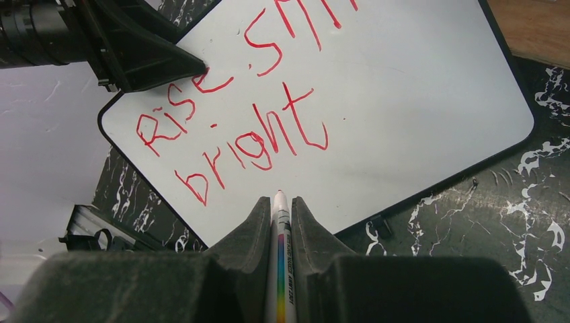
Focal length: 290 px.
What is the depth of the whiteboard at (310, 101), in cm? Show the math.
Real size ≈ 41.4 cm
Opposite edges: (148, 180), (485, 17)
Apparent size = √((485 - 148)² + (180 - 17)²) = 374 px
Distance from the camera = focal length × real size / apparent size = 290 × 41.4 / 374 = 32.1 cm
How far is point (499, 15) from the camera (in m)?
0.342
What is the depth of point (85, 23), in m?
0.244
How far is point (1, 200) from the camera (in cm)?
65.0
